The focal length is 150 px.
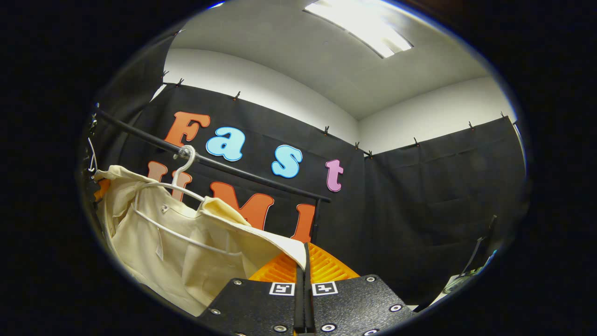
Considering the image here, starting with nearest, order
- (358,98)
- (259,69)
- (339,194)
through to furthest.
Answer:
(339,194), (259,69), (358,98)

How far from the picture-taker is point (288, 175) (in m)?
0.996

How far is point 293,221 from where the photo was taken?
0.923 meters

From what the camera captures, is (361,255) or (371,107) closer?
(361,255)

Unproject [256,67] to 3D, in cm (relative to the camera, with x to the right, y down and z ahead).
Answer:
(-62.9, -174.0, 162.2)

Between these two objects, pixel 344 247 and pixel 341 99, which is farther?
pixel 341 99

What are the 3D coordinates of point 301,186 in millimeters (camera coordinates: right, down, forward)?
(11, 116, 1022)

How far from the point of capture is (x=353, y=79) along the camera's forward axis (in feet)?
5.922

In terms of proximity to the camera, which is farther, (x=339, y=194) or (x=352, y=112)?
(x=352, y=112)

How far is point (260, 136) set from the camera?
3.171 ft

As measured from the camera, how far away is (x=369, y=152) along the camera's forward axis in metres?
1.541

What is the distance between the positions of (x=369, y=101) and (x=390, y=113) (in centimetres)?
44.3

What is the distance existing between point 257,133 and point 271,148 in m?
0.159

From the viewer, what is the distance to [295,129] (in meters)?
1.123

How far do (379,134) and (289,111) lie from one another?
150.8cm

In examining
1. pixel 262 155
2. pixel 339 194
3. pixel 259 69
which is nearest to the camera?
pixel 262 155

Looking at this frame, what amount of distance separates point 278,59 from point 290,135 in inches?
67.34

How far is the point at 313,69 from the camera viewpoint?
5.813 ft

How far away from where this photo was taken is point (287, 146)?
41.22 inches

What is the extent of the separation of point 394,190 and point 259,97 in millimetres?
1920

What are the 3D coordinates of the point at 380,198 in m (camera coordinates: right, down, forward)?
(0.726, 0.269, 1.183)

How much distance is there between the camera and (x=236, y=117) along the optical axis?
2.983ft

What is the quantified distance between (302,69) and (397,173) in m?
2.091
